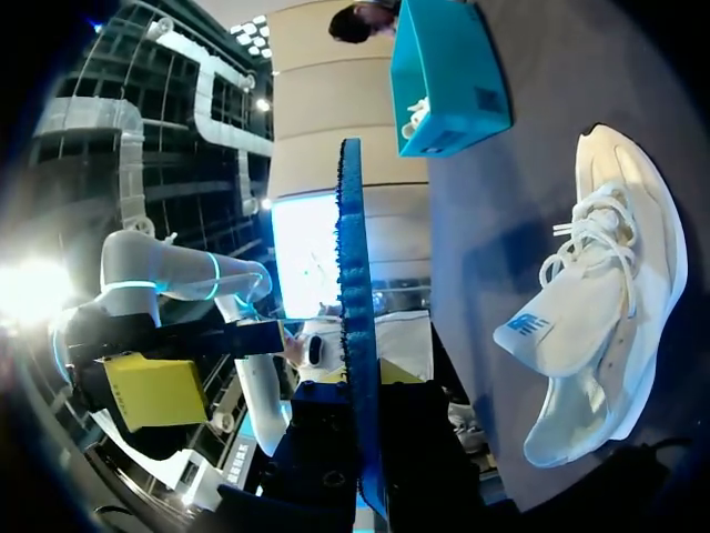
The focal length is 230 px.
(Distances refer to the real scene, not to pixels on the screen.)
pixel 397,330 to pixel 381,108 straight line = 190.5 centimetres
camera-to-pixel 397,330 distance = 109.3 centimetres
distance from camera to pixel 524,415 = 28.0 centimetres
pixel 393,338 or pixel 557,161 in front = pixel 557,161
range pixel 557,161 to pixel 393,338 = 99.5 centimetres
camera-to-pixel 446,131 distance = 34.7 centimetres
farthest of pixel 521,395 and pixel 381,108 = pixel 381,108
